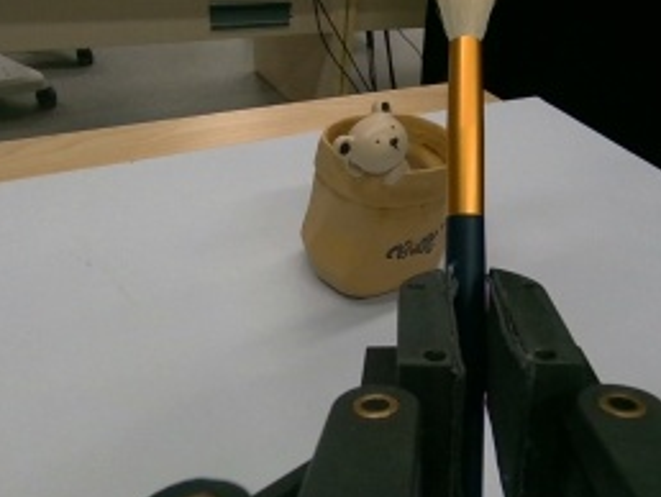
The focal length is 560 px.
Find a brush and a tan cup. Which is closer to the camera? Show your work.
Brush: at (462, 111), depth ≈ 9.2 cm
Tan cup: at (362, 229), depth ≈ 27.8 cm
Comparison: 9.2 < 27.8
Answer: brush
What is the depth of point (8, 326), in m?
0.26
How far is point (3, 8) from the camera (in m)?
1.12
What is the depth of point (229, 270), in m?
0.31
